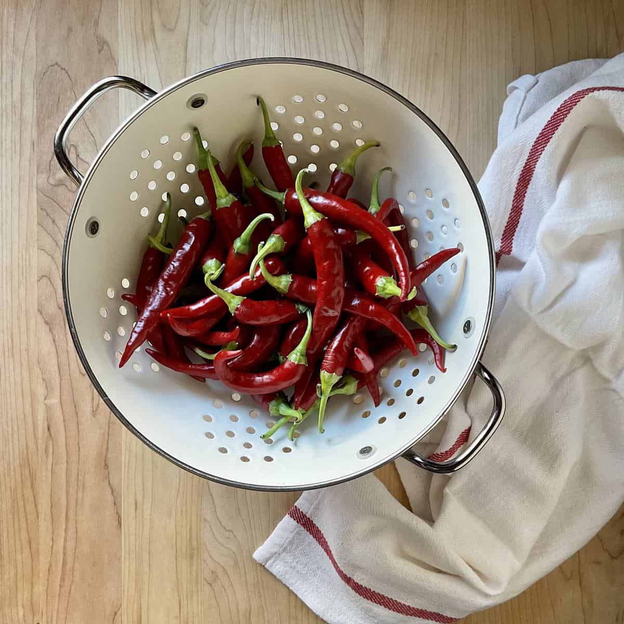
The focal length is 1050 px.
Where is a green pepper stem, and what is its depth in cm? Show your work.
Location: (219, 186)
Edges: (206, 150), (226, 206)
Apparent size = sqrt((226 - 206)^2 + (206 - 150)^2) = 59 px
True size ≈ 3.8 cm
Depth = focal length * true size / apparent size = 1050 * 3.8 / 59 = 67.6 cm
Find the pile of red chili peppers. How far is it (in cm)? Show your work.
Location: (284, 285)
Edges: (139, 277), (426, 297)
Apparent size = sqrt((426 - 139)^2 + (297 - 277)^2) = 288 px
True size ≈ 18.3 cm
Depth = focal length * true size / apparent size = 1050 * 18.3 / 288 = 66.7 cm
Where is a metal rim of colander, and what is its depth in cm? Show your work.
Location: (195, 78)
Edges: (261, 60), (292, 490)
Apparent size = sqrt((292 - 261)^2 + (490 - 60)^2) = 431 px
True size ≈ 25.1 cm
Depth = focal length * true size / apparent size = 1050 * 25.1 / 431 = 61.1 cm
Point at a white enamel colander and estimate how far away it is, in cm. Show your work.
Location: (310, 143)
Edges: (110, 77), (453, 467)
Apparent size = sqrt((453 - 110)^2 + (467 - 77)^2) = 519 px
True size ≈ 32.3 cm
Depth = focal length * true size / apparent size = 1050 * 32.3 / 519 = 65.3 cm
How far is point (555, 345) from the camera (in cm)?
70.7
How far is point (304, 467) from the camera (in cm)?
65.2
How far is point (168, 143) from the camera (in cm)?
65.4
